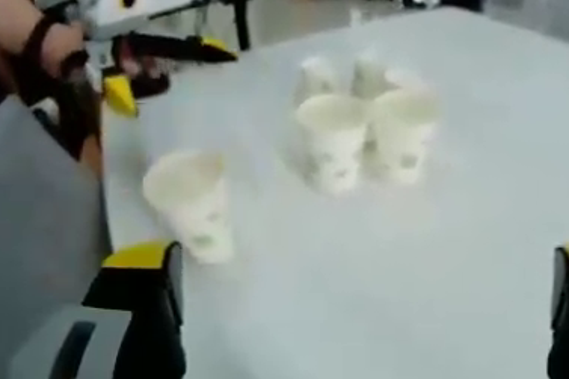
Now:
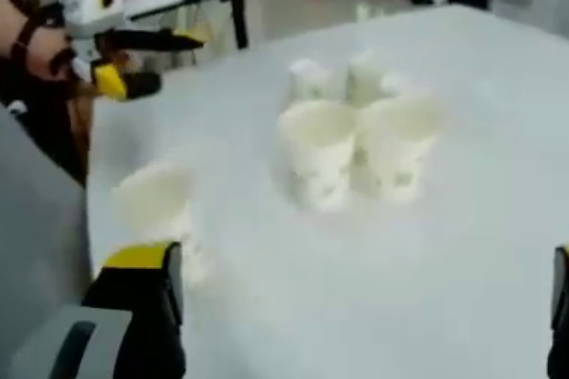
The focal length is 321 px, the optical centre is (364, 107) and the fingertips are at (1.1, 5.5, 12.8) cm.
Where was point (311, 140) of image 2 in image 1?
[325, 128]
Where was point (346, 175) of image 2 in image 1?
[358, 161]
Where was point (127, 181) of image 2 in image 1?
[152, 167]
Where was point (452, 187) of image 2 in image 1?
[452, 174]
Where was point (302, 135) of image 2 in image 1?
[317, 123]
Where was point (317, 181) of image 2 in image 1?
[331, 167]
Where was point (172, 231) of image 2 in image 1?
[199, 212]
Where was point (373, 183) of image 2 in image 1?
[382, 168]
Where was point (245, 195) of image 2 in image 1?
[262, 181]
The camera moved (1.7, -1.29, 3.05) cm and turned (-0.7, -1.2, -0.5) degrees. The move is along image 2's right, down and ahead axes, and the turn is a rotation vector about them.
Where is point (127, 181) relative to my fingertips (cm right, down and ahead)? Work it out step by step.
Match in image 1: (152, 167)
Lens distortion: too large to triangulate
Estimated depth ≈ 20.1 cm
Right of the camera ≈ -19.1 cm
Down from the camera ≈ 6.0 cm
From the fingertips = (right, down, depth) - fingertips = (-19.1, 6.0, 20.1) - (1.1, 5.5, 12.8) = (-20.2, 0.5, 7.3) cm
Between the fingers? no
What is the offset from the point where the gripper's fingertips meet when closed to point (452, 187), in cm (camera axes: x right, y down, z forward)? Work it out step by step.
Match in image 1: (452, 174)
Lens distortion: too large to triangulate
Estimated depth ≈ 32.9 cm
Right of the camera ≈ 9.5 cm
Down from the camera ≈ 8.7 cm
From the fingertips = (right, down, depth) - fingertips = (9.5, 8.7, 32.9) - (1.1, 5.5, 12.8) = (8.4, 3.2, 20.1) cm
Between the fingers? no
